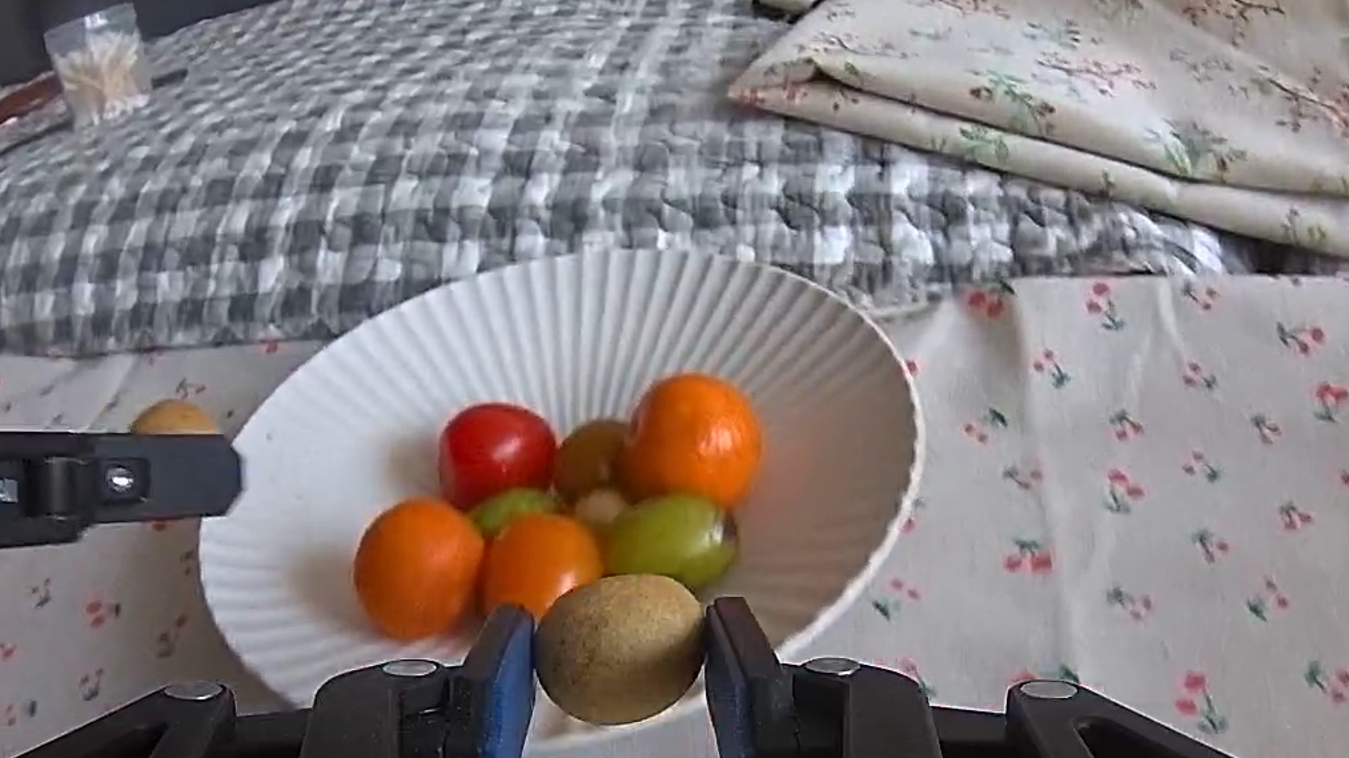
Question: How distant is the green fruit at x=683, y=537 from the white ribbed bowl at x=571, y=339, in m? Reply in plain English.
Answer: Taking depth into account, the white ribbed bowl at x=571, y=339 and the green fruit at x=683, y=537 are 0.126 m apart.

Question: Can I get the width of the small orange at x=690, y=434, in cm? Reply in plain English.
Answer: Edge to edge, the small orange at x=690, y=434 spans 3.7 cm.

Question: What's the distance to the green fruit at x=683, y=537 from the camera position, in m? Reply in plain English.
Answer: From the viewpoint of this photo, the green fruit at x=683, y=537 is 0.253 m away.

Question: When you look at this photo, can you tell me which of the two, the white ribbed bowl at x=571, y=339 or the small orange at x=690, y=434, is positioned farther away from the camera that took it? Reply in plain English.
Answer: Of the white ribbed bowl at x=571, y=339 and the small orange at x=690, y=434, the one with the larger depth is the white ribbed bowl.

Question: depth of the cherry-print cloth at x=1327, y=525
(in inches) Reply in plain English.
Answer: Seen from the camera, the cherry-print cloth at x=1327, y=525 lies at a depth of 9.5 in.

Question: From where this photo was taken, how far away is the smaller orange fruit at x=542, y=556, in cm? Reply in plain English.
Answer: From where the picture was taken, the smaller orange fruit at x=542, y=556 is about 25.4 cm away.

